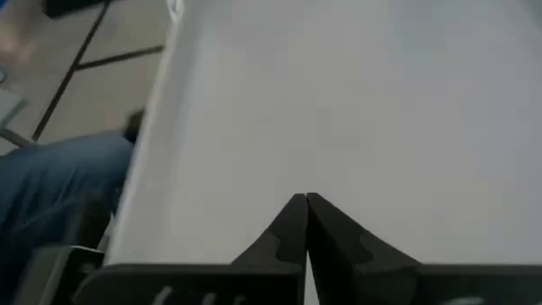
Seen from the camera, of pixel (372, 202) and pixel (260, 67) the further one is pixel (260, 67).
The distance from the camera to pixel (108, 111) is 1693 millimeters.
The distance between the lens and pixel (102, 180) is 536 millimeters.
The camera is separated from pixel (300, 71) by 282 millimeters.
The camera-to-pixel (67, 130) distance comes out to 1723 millimeters.
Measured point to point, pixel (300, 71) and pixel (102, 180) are 443 millimeters apart.
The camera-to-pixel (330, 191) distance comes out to 210 millimeters.
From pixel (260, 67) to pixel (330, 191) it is 159 millimeters.
